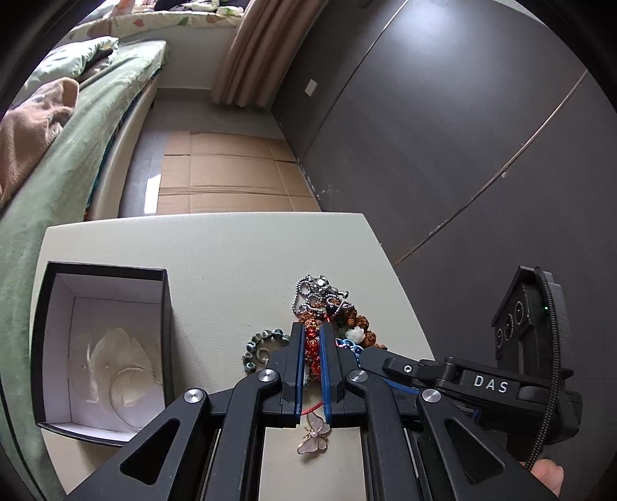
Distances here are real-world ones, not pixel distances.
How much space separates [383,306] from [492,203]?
1.428ft

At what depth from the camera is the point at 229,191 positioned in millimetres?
863

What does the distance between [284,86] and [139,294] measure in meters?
1.612

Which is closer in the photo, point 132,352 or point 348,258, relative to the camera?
point 132,352

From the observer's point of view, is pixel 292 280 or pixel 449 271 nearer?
pixel 292 280

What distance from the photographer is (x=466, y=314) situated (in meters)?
0.519

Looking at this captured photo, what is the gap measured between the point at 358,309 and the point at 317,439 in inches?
5.72

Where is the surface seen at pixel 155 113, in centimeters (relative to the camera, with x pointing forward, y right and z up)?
(91.9, -87.9, 87.9)

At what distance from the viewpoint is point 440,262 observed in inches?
22.99

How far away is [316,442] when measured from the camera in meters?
0.161

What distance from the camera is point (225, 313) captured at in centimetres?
19.5

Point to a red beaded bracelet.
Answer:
(313, 349)

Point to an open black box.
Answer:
(102, 347)

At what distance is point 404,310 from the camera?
286 millimetres

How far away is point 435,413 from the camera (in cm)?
5.7

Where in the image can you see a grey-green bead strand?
(249, 357)

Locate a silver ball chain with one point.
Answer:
(316, 293)

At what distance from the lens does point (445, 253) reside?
567 mm

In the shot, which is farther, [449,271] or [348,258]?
[449,271]

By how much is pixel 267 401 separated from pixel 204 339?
0.418 ft

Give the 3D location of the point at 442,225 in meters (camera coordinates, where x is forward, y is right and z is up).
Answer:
(0.568, 0.358, 0.117)
